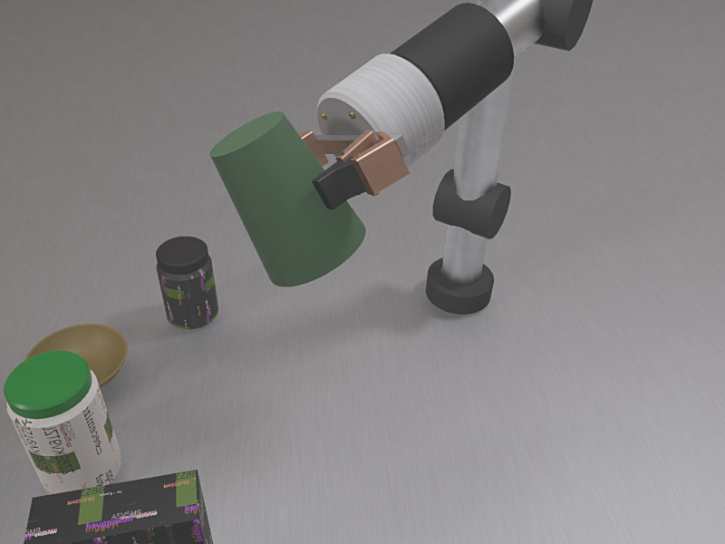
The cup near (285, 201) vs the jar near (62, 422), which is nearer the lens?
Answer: the cup
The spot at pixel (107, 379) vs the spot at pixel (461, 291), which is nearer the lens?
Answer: the spot at pixel (107, 379)
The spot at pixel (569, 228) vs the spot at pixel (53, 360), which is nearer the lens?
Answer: the spot at pixel (53, 360)
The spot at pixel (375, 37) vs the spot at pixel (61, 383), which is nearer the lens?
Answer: the spot at pixel (61, 383)
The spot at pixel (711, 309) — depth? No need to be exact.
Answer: 81cm
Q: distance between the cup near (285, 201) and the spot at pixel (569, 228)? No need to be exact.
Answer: 67cm
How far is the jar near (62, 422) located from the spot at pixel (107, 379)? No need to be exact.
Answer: 14cm
